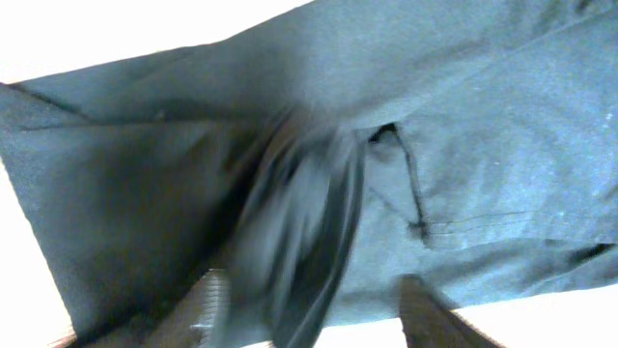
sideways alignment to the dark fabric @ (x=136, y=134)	9.4 cm to the left
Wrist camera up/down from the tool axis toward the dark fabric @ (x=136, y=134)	up
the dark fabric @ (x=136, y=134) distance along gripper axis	9.1 cm
